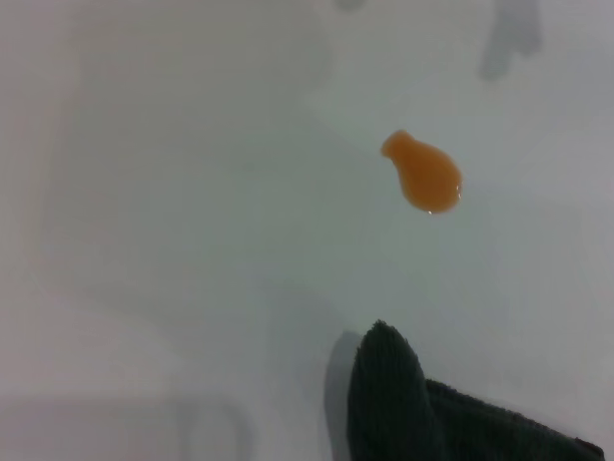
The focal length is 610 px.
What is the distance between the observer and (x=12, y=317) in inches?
7.83

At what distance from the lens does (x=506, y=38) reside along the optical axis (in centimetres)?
28.6

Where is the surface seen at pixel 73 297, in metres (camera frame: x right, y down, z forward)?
(-0.078, 0.022, 0.205)

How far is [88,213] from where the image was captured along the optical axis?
0.217m

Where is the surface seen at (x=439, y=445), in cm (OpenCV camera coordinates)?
(4.1, 6.7, 19.1)

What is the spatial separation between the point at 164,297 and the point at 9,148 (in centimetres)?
7.9

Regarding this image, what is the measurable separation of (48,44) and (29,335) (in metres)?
0.116

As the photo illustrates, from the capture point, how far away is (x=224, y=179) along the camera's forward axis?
0.760ft

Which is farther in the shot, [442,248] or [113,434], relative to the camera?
[442,248]

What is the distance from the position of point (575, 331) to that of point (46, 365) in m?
0.188

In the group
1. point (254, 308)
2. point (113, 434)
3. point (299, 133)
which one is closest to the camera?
point (113, 434)

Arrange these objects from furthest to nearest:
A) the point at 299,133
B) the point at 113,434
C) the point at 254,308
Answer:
the point at 299,133 > the point at 254,308 > the point at 113,434

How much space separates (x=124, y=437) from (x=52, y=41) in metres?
0.154

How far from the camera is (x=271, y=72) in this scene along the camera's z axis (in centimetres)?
25.5

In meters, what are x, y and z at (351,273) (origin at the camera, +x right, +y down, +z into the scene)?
(0.016, 0.016, 0.226)

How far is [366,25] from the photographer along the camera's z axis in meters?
0.274

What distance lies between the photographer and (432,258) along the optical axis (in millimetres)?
235

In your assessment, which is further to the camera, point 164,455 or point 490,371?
point 490,371

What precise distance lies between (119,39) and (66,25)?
0.021m

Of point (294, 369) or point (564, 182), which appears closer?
point (294, 369)

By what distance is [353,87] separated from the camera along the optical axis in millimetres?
260

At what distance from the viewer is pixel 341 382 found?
0.210m
